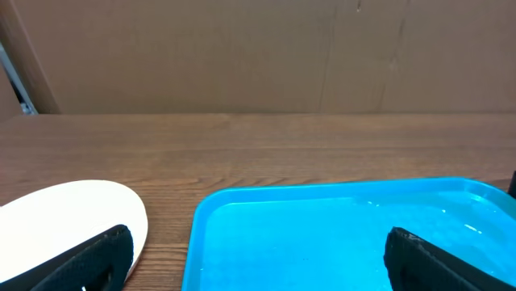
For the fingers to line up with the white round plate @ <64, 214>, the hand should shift twenty-four centimetres to the left.
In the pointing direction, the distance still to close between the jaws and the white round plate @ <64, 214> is eighteen centimetres.
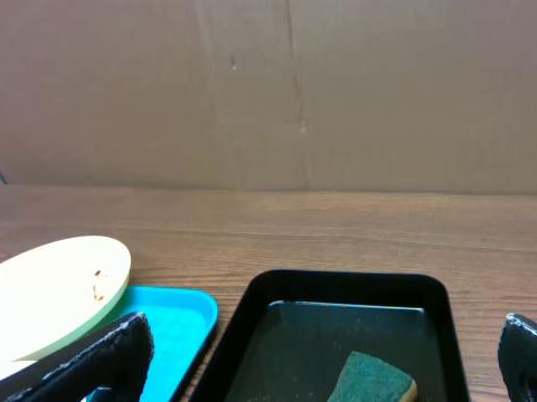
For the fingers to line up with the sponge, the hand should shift three centimetres to the right.
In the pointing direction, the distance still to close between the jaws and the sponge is eleven centimetres.
